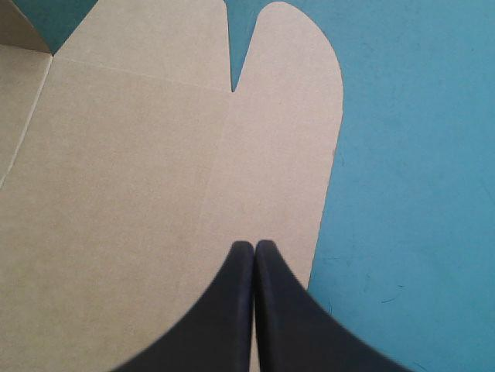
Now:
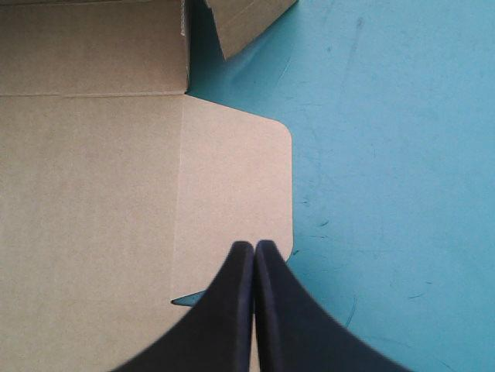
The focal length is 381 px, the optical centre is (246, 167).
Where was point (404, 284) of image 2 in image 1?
[377, 289]
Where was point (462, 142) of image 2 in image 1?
[425, 147]
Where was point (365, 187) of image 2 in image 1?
[335, 195]
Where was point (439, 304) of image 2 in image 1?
[412, 307]
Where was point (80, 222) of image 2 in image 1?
[50, 244]
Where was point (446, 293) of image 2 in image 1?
[418, 295]
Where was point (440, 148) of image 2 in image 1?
[405, 154]
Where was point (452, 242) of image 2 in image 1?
[420, 245]
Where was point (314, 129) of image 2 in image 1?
hidden
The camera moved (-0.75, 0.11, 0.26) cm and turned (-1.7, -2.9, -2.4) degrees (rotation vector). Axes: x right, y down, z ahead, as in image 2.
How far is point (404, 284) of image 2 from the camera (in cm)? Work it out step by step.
Same point in image 1: (377, 289)
Lens distortion: small
Without the rotation = (377, 289) rotated by (1.7, 2.9, 2.4) degrees = (393, 285)
Disparity in x = 393 - 404 = -11 px
Pixels from centre = 393 - 246 = 147 px
Depth = (focal length × move right - pixels from centre × move ahead) / disparity = (381 × (-0.75) - 147 × 0.26) / (-11) = (-285.75 - 38.22) / (-11) = -323.97 / (-11) = 29.5 cm
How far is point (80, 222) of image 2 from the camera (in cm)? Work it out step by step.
Same point in image 1: (50, 244)
Lens distortion: small
Without the rotation = (50, 244) rotated by (1.7, 2.9, 2.4) degrees = (72, 223)
Disparity in x = 72 - 80 = -8 px, too small to triangulate
Depth ≈ 33.5 cm
